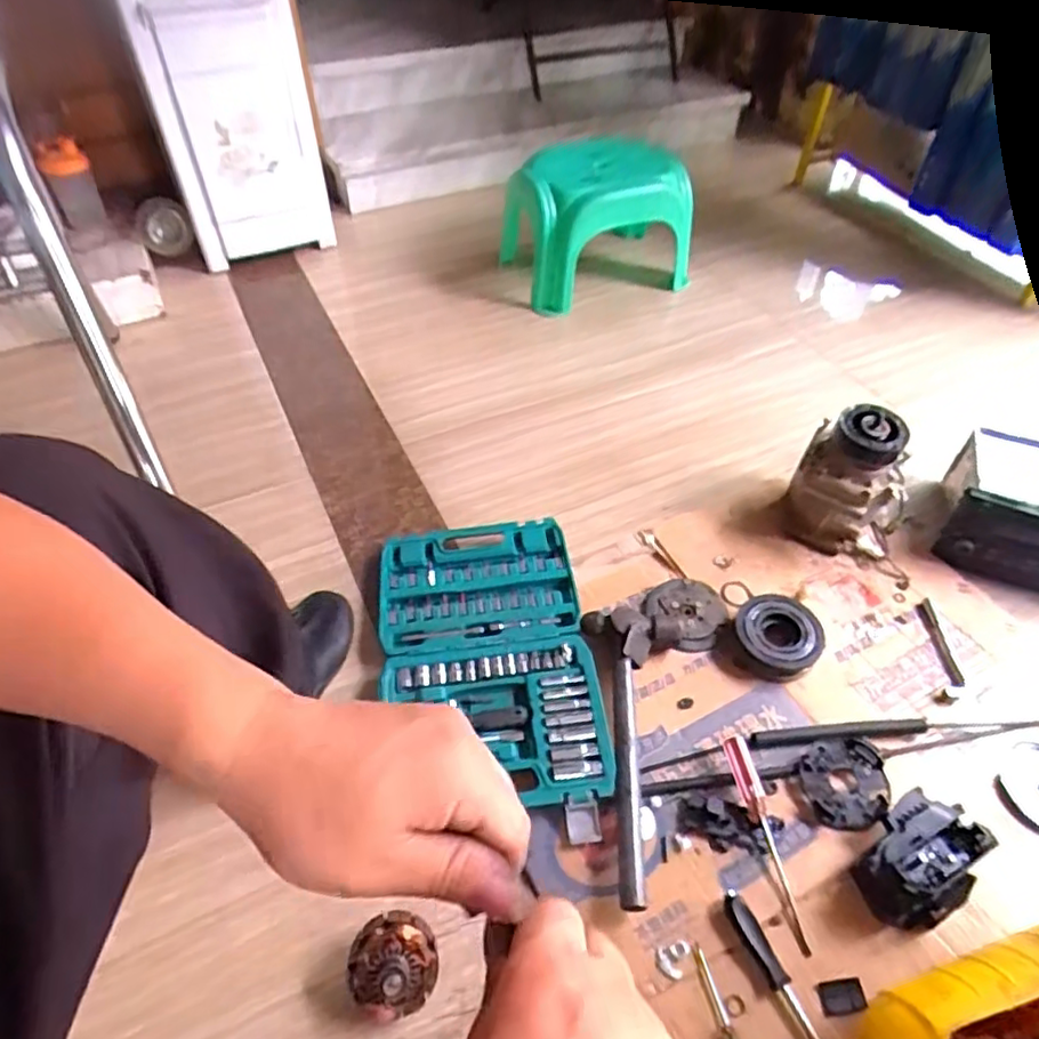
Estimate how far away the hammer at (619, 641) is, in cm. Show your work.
Edges: (607, 610), (646, 908)
Real span across the view ≈ 33.1 cm
Span in pixels = √((646 - 607)² + (908 - 610)²) = 301 px
Focal length ≈ 680 px
Depth = focal length · real span / span in pixels = 680 · 33.1 / 301 = 74.8 cm
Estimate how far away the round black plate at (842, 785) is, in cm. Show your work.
Edges: (795, 785), (890, 785)
Real span across the view ≈ 10.1 cm
Span in pixels = 890 - 795 = 95 px
Depth = focal length · real span / span in pixels = 680 · 10.1 / 95 = 72.3 cm
